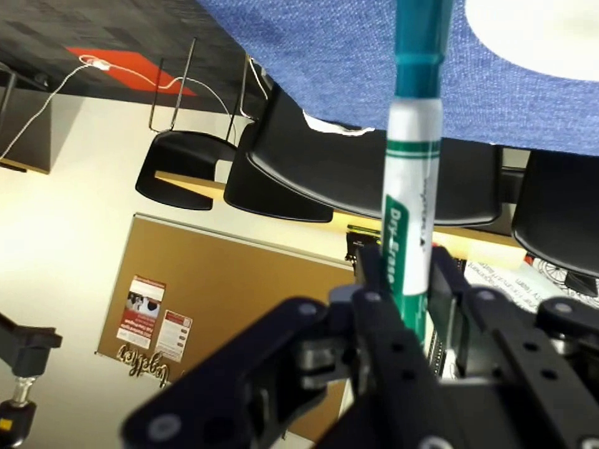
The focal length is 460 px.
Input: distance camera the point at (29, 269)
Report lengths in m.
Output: 3.789 m
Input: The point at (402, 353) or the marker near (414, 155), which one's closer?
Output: The point at (402, 353)
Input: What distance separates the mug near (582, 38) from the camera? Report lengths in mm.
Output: 149 mm
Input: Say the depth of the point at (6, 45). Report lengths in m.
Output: 3.435 m
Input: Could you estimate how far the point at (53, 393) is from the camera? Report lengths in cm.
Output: 347.0 cm
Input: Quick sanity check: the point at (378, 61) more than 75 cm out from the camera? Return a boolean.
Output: False
